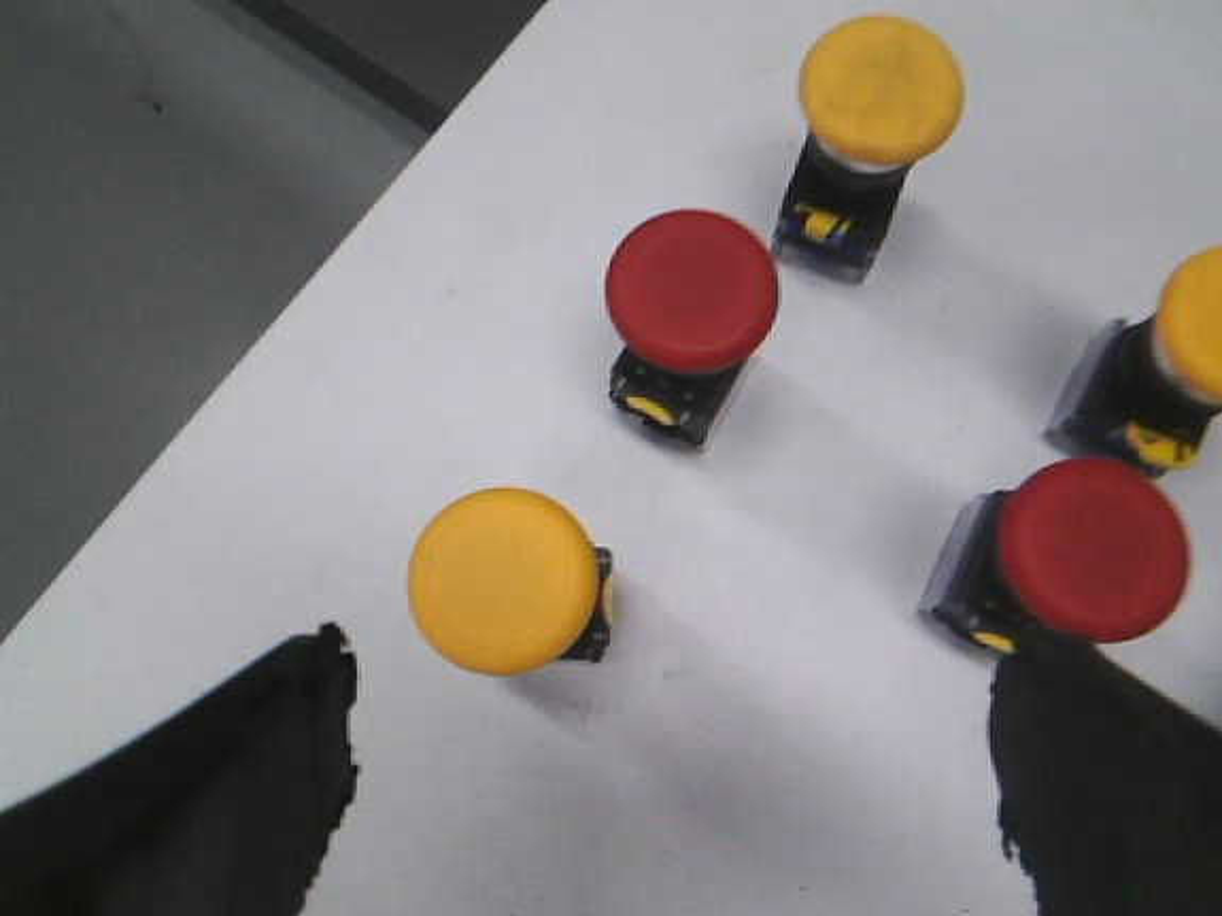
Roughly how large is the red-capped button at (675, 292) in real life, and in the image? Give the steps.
Actual size ≈ 3.7 cm
Edge pixels: (606, 292), (776, 292)
Size in the image = 776 - 606 = 170 px
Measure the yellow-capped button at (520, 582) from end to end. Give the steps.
Actual size ≈ 3.8 cm
Edge pixels: (409, 582), (598, 582)
Size in the image = 598 - 409 = 189 px
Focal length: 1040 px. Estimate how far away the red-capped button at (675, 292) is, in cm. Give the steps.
Depth = focal length × actual size / size in the image = 1040 × 3.7 / 170 = 22.6 cm
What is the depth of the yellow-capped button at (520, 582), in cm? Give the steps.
Depth = focal length × actual size / size in the image = 1040 × 3.8 / 189 = 20.9 cm
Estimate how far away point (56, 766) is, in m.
0.269
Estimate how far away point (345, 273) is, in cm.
30.2
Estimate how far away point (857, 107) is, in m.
0.237
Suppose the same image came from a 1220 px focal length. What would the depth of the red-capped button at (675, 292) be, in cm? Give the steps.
Depth = focal length × actual size / size in the image = 1220 × 3.7 / 170 = 26.6 cm
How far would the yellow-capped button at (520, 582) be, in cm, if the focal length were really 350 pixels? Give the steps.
Depth = focal length × actual size / size in the image = 350 × 3.8 / 189 = 7.0 cm
